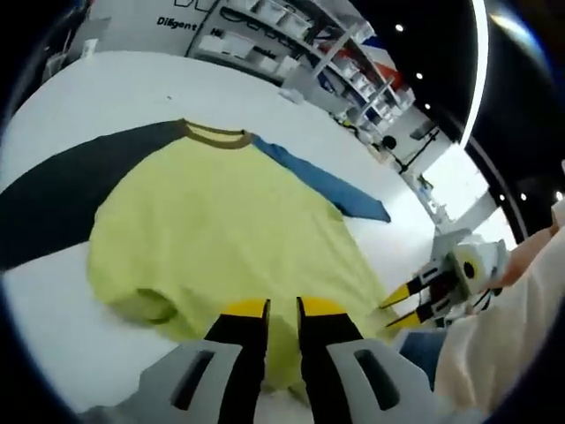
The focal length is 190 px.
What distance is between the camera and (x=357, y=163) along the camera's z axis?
696 mm

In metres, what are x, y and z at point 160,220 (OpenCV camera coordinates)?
(-0.116, 0.008, 0.145)

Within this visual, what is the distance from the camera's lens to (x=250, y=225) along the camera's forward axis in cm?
20.6

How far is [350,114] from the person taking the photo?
10.866 ft

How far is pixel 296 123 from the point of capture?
1.892 feet

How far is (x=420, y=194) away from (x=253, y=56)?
3312 mm

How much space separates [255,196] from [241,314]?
0.564ft

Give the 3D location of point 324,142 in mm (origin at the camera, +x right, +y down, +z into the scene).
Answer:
(131, -239, 606)

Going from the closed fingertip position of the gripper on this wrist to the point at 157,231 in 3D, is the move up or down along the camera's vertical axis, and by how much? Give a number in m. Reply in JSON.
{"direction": "up", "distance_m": 0.033}

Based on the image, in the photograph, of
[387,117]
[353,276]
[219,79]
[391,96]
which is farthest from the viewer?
[387,117]

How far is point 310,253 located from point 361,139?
1.31 m

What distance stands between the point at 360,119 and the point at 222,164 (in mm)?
4000

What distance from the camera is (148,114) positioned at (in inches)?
8.50

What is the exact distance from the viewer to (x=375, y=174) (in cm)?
79.3

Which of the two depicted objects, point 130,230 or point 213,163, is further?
point 213,163

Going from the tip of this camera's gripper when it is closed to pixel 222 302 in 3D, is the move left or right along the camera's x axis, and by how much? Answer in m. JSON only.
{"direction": "left", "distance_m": 0.051}

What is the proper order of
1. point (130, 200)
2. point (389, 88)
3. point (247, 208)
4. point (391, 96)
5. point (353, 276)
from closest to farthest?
1. point (130, 200)
2. point (247, 208)
3. point (353, 276)
4. point (389, 88)
5. point (391, 96)

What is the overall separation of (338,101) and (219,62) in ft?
5.23

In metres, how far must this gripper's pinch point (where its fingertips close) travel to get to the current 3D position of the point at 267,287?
0.05

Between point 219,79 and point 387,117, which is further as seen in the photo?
point 387,117

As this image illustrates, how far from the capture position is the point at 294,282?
0.19 metres

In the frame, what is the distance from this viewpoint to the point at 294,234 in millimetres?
237

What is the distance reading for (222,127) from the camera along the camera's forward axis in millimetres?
306

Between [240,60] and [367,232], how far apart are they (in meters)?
2.11

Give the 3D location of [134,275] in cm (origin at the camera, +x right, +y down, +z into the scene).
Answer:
(-11.9, 5.0, 10.5)

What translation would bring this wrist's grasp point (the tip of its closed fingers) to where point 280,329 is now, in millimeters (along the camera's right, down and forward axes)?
(-3, 57, 23)

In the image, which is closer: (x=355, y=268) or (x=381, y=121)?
(x=355, y=268)
